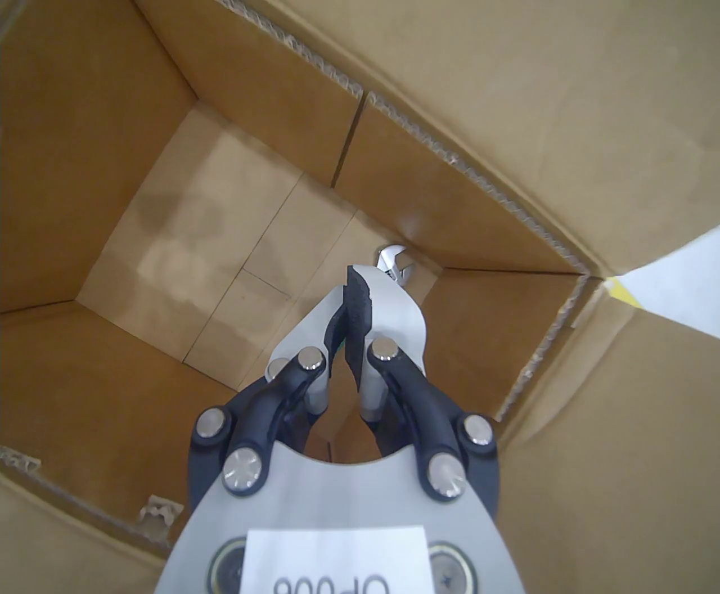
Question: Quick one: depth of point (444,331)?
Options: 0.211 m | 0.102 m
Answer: 0.211 m

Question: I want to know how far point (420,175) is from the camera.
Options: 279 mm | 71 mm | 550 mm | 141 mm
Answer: 141 mm

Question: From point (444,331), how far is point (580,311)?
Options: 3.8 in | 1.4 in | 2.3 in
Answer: 3.8 in

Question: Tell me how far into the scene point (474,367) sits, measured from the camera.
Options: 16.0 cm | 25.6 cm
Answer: 16.0 cm

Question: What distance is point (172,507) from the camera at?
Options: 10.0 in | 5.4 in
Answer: 5.4 in

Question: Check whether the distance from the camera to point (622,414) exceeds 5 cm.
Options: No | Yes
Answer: Yes

